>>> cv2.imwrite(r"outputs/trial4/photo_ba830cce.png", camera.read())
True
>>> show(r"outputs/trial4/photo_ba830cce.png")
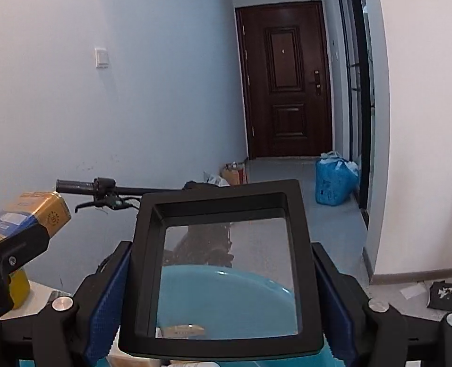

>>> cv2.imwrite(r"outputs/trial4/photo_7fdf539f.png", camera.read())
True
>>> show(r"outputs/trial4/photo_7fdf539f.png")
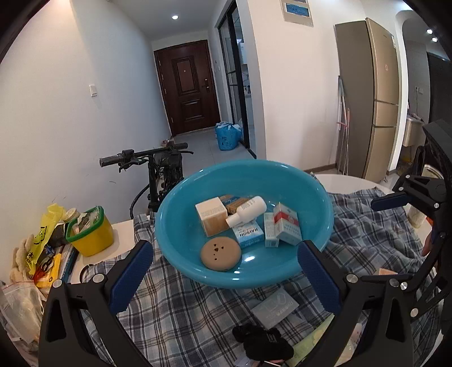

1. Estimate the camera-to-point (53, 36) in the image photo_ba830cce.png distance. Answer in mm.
I'd estimate 847 mm.
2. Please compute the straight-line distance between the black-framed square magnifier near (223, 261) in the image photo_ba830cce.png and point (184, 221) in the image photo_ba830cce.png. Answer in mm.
About 24 mm.
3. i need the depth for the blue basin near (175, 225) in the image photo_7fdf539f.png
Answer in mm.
The depth is 350 mm.
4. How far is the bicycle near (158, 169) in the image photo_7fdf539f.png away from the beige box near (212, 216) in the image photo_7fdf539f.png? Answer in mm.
I get 503 mm.
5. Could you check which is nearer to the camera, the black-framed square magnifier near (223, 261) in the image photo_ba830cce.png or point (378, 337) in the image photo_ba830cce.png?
Point (378, 337) in the image photo_ba830cce.png.
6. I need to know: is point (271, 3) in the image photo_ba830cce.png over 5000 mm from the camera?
no
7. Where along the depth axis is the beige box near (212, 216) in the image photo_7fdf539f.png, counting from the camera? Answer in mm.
The camera is 362 mm from the beige box near (212, 216) in the image photo_7fdf539f.png.
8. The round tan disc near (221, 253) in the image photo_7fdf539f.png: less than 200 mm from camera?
no
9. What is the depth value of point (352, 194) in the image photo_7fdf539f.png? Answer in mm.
418 mm.
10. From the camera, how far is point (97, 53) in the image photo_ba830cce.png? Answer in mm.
I'd estimate 1111 mm.
